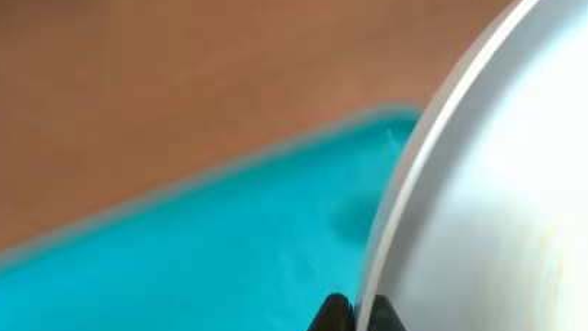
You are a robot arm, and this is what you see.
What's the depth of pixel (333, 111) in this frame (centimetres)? 33.8
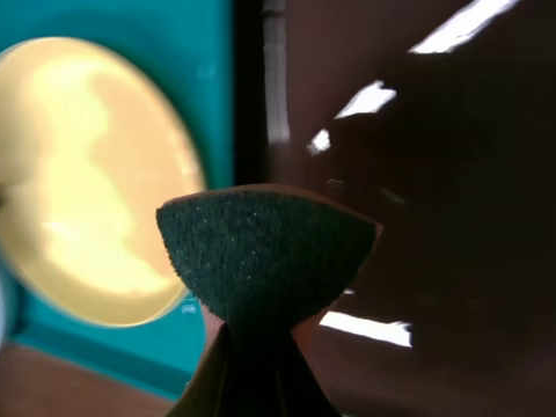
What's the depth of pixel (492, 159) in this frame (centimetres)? 17.1
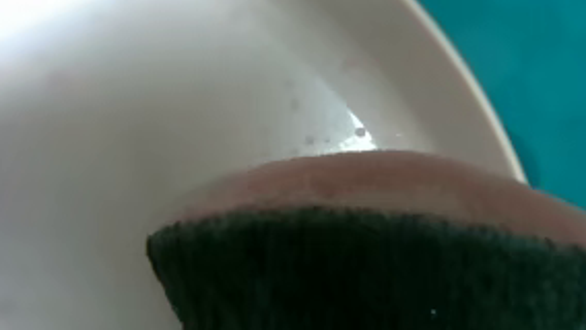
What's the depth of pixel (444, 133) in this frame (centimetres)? 12.3
